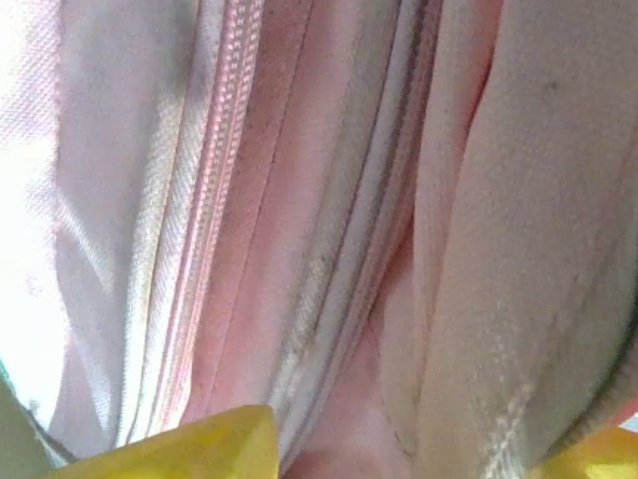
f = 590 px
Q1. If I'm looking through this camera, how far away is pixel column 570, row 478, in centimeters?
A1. I'd estimate 6.5cm.

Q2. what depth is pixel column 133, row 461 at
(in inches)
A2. About 3.0in.

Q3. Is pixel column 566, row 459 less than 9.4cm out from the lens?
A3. yep

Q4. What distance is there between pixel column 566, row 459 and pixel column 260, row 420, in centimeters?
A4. It's about 4.2cm.

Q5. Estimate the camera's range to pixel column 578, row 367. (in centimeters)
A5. It's about 6.7cm away.

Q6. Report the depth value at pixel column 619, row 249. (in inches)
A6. 2.5in.

